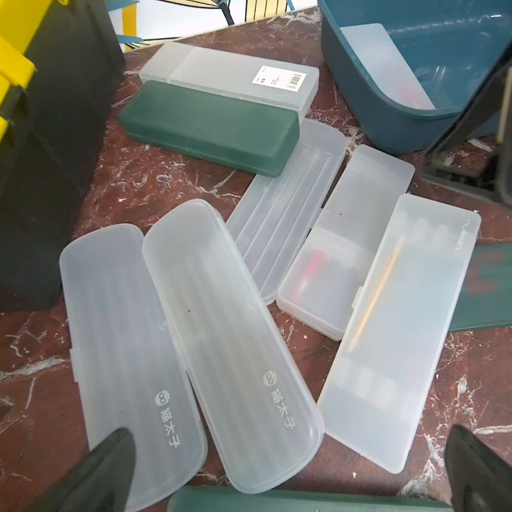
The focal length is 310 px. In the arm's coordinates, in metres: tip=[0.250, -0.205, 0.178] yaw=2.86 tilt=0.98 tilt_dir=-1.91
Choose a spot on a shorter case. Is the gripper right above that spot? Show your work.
Shorter case: at (330, 254)
Going straight down, the gripper lands at: (271, 442)
Error right in the image ≈ 0.052 m
Error up in the image ≈ 0.145 m
Image right, in the arm's axes = (cos(yaw), sin(yaw)) = (cos(2.86), sin(2.86)) = (-0.961, 0.278)
Image up, in the arm's axes = (-sin(yaw), cos(yaw)) = (-0.278, -0.961)
Move = error right × image right + error up × image up = 0.052 × (-0.961, 0.278) + 0.145 × (-0.278, -0.961) = (-0.090, -0.125) m
Target = tip + move = (0.250, -0.205) + (-0.090, -0.125) = (0.160, -0.330) m
Distance to move = √((-0.090)² + (-0.125)²) = 0.154 m
Lined up (within 0.02 m)? 0.154 ≥ 0.02, so no
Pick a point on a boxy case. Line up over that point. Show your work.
Boxy case: at (229, 74)
Going straight down, the gripper lands at: (271, 442)
Error right in the image ≈ -0.057 m
Error up in the image ≈ 0.359 m
Image right, in the arm's axes = (cos(yaw), sin(yaw)) = (cos(2.86), sin(2.86)) = (-0.961, 0.278)
Image up, in the arm's axes = (-sin(yaw), cos(yaw)) = (-0.278, -0.961)
Move = error right × image right + error up × image up = -0.057 × (-0.961, 0.278) + 0.359 × (-0.278, -0.961) = (-0.045, -0.361) m
Target = tip + move = (0.250, -0.205) + (-0.045, -0.361) = (0.205, -0.566) m
Distance to move = √((-0.045)² + (-0.361)²) = 0.364 m
Lined up before moving (within 0.02 m)? 0.364 ≥ 0.02, so no
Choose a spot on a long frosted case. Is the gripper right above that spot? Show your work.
Long frosted case: at (400, 331)
Going straight down, the gripper lands at: (271, 442)
Error right in the image ≈ 0.099 m
Error up in the image ≈ 0.071 m
Image right, in the arm's axes = (cos(yaw), sin(yaw)) = (cos(2.86), sin(2.86)) = (-0.961, 0.278)
Image up, in the arm's axes = (-sin(yaw), cos(yaw)) = (-0.278, -0.961)
Move = error right × image right + error up × image up = 0.099 × (-0.961, 0.278) + 0.071 × (-0.278, -0.961) = (-0.115, -0.041) m
Target = tip + move = (0.250, -0.205) + (-0.115, -0.041) = (0.135, -0.246) m
Distance to move = √((-0.115)² + (-0.041)²) = 0.122 m
Lined up (within 0.02 m)? 0.122 ≥ 0.02, so no
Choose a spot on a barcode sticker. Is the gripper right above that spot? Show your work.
Barcode sticker: at (280, 79)
Going straight down, the gripper lands at: (271, 442)
Error right in the image ≈ 0.003 m
Error up in the image ≈ 0.345 m
Image right, in the arm's axes = (cos(yaw), sin(yaw)) = (cos(2.86), sin(2.86)) = (-0.961, 0.278)
Image up, in the arm's axes = (-sin(yaw), cos(yaw)) = (-0.278, -0.961)
Move = error right × image right + error up × image up = 0.003 × (-0.961, 0.278) + 0.345 × (-0.278, -0.961) = (-0.099, -0.331) m
Target = tip + move = (0.250, -0.205) + (-0.099, -0.331) = (0.151, -0.536) m
Distance to move = √((-0.099)² + (-0.331)²) = 0.345 m
Lined up (within 0.02 m)? 0.345 ≥ 0.02, so no
